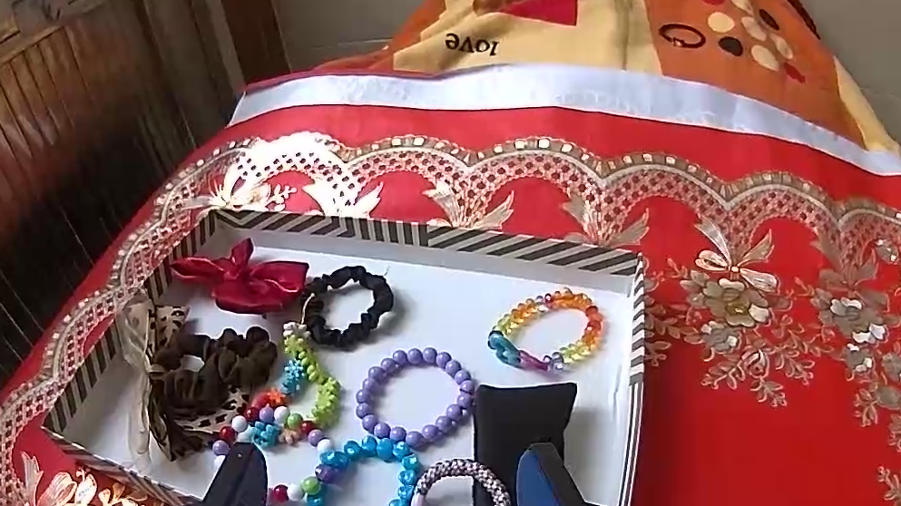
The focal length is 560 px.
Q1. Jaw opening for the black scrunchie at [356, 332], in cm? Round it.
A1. About 6 centimeters

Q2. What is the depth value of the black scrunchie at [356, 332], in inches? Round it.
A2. About 14 inches

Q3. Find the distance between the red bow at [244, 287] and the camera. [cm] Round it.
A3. About 37 centimeters

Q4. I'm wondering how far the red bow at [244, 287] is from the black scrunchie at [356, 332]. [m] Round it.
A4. About 0.08 meters

